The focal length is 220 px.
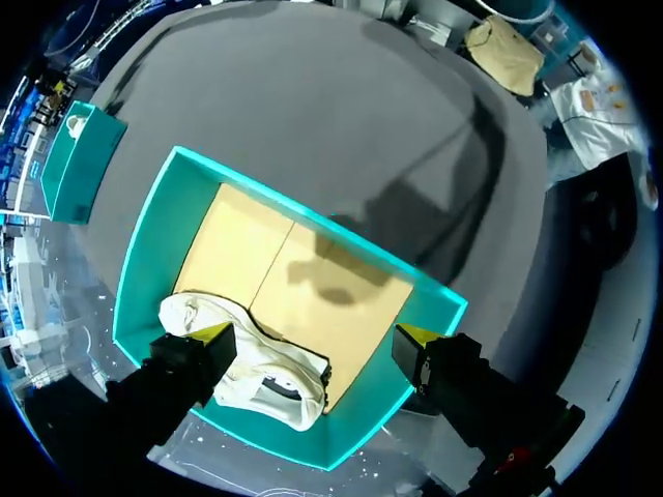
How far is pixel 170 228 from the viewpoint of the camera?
256mm

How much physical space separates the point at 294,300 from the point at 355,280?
0.10 m

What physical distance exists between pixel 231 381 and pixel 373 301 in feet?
0.78

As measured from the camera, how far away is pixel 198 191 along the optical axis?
0.915 feet

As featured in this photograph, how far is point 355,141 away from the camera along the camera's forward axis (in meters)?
0.33

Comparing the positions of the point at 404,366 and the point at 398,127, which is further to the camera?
the point at 398,127

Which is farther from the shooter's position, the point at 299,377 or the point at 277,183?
the point at 277,183

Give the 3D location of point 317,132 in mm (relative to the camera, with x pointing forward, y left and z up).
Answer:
(333, 12, 195)

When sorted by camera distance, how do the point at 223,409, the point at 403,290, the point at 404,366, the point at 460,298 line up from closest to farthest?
1. the point at 404,366
2. the point at 460,298
3. the point at 223,409
4. the point at 403,290

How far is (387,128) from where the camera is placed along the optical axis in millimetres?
333

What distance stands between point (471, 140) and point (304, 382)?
0.52 m

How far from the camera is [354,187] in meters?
0.33

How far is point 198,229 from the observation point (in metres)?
0.33

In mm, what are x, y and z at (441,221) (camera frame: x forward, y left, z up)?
(332, -197, 45)

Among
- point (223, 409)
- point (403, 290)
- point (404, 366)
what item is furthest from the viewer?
point (403, 290)

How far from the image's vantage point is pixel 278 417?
22.2cm

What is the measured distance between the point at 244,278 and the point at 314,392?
7.85 inches

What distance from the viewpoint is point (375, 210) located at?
1.087ft

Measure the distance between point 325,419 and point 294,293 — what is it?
24.5 cm

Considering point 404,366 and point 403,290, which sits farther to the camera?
point 403,290

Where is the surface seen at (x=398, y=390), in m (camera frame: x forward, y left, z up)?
(0.206, -0.085, -0.167)

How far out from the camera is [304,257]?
32.8cm

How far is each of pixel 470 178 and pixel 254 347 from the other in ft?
1.50
